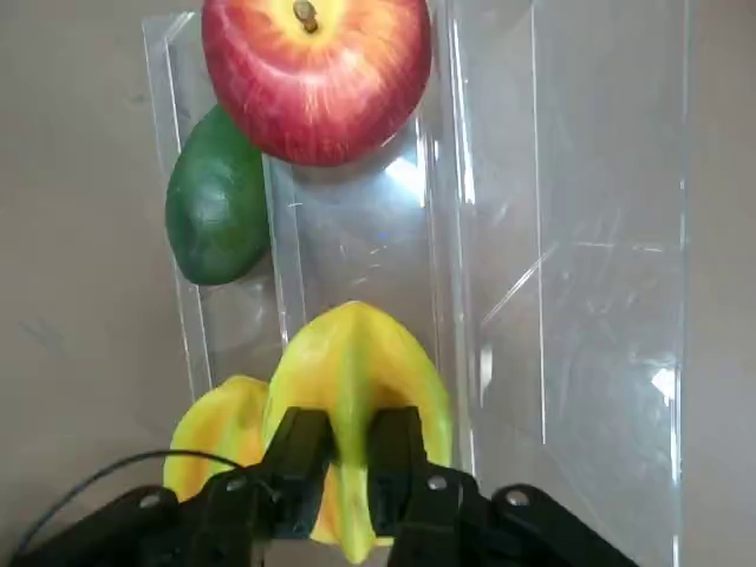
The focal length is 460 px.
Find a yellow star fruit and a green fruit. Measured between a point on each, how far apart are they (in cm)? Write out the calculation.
Yellow star fruit: pixel (354, 354), depth ≈ 15.2 cm
Green fruit: pixel (217, 207), depth ≈ 22.2 cm
Offset across the image ≈ 9.4 cm
Depth offset = 22.2 - 15.2 = 7.0 cm
Total distance = √(offset across the image² + depth offset²) = √(9.4² + 7.0²) = 11.7 cm
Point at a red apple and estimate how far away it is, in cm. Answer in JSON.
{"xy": [312, 71], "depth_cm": 13.6}
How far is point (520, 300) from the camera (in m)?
0.30
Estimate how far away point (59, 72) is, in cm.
29.9
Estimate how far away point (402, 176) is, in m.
0.30
